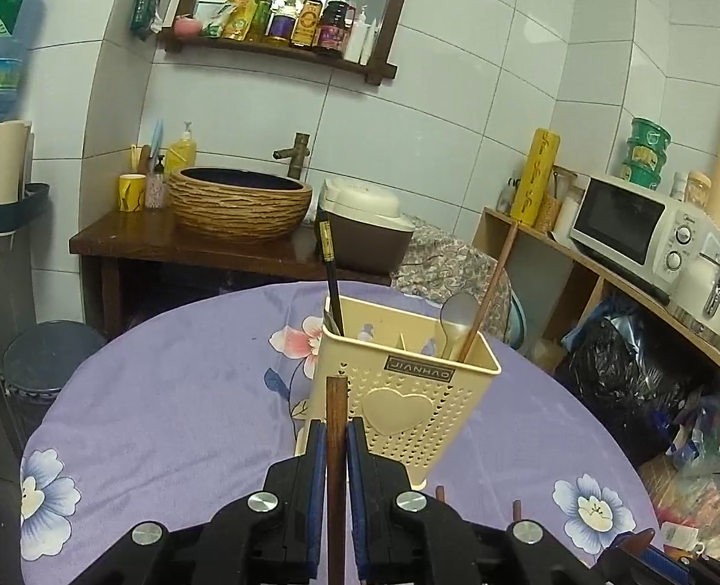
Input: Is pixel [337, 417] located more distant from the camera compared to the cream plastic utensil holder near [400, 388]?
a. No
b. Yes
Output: a.
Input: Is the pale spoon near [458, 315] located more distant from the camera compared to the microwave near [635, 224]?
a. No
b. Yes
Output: a.
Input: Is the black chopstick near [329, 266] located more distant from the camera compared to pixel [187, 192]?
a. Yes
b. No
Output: b.
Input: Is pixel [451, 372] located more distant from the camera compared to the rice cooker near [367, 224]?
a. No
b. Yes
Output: a.
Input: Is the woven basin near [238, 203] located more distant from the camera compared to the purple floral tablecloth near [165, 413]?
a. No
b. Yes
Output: b.
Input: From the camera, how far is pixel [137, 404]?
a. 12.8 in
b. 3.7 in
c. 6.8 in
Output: a.
